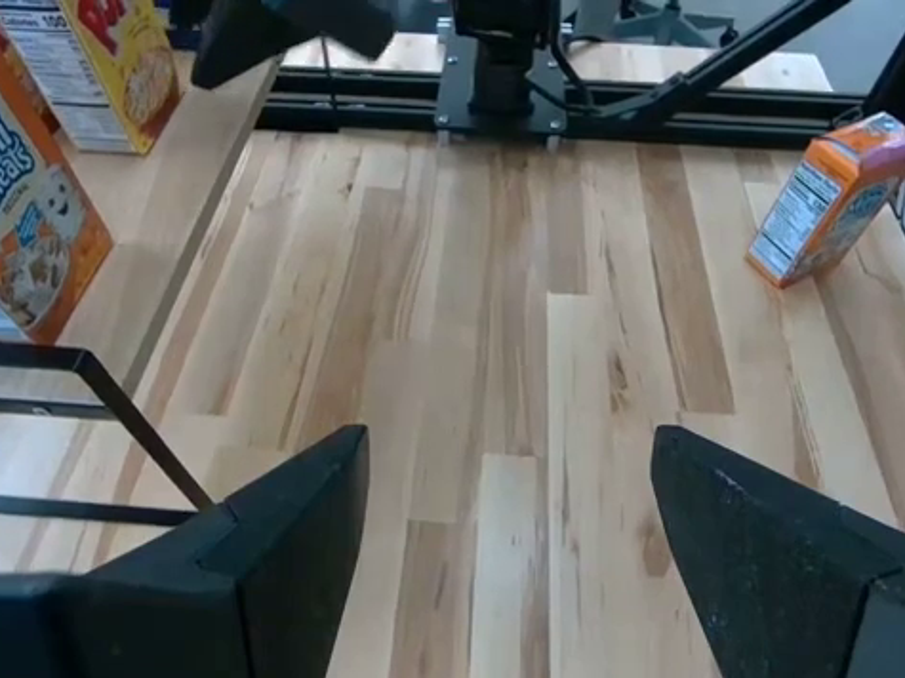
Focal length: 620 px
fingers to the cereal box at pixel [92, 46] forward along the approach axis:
24.3 centimeters
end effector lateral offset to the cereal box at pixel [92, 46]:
left 19.8 centimeters
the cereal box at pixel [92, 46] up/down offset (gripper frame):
up 9.3 centimeters
